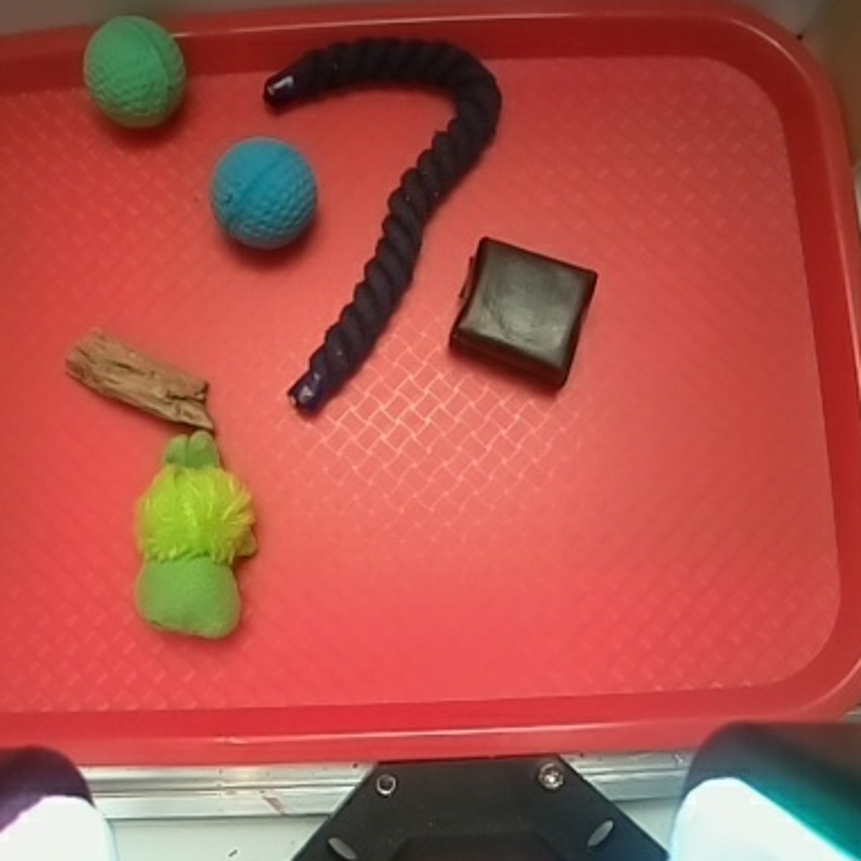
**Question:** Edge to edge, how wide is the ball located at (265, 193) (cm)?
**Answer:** 3.9

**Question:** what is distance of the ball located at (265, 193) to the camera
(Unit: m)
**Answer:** 0.268

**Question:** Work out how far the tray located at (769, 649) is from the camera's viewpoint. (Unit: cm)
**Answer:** 27.8

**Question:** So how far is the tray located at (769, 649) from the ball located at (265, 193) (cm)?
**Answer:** 25.3

